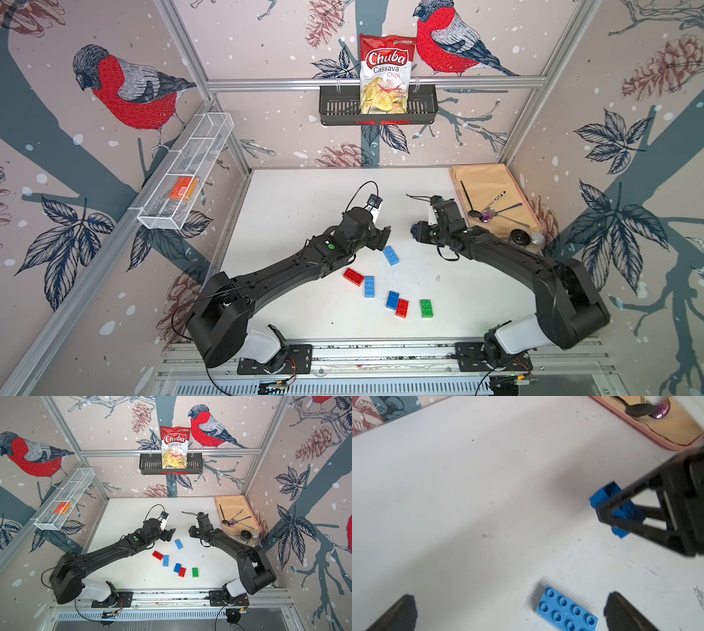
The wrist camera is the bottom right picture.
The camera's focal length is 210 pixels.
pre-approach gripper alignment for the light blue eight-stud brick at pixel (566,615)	6.4cm to the right, 13.9cm down
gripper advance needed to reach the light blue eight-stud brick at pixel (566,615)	8.3cm
